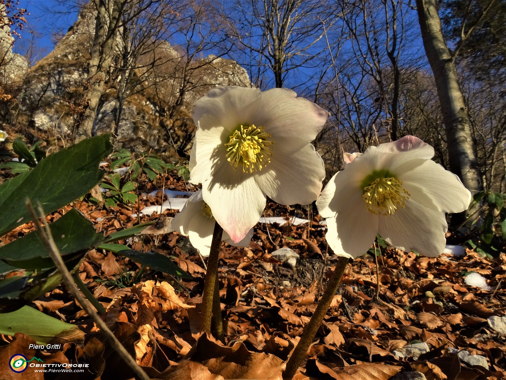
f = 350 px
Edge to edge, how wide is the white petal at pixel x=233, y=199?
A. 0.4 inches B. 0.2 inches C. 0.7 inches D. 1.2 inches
D
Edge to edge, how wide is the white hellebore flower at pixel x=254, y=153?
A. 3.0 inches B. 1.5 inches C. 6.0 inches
A
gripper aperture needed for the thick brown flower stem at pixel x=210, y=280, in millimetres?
6 millimetres.
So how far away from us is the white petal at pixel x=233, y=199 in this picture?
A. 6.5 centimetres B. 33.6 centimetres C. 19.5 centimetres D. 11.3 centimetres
C
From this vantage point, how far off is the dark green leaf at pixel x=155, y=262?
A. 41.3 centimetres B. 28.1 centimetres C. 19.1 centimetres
C
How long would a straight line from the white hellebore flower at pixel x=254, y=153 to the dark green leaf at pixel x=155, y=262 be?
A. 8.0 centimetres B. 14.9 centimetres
A
